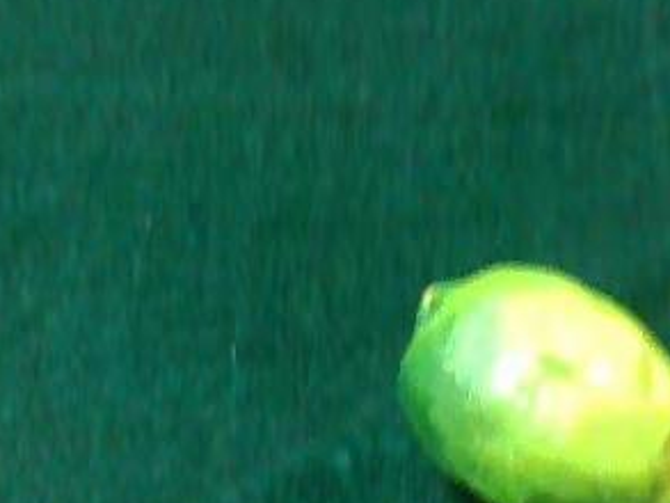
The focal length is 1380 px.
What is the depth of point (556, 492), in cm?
34.1
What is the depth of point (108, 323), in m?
0.419
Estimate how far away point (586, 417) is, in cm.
33.8
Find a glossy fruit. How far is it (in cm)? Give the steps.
Pixel: (547, 401)
Edges: (485, 502), (626, 311)
Size in the image = √((626 - 485)² + (502 - 311)²) = 237 px
Actual size ≈ 6.1 cm
Distance = focal length · actual size / size in the image = 1380 · 6.1 / 237 = 35.5 cm
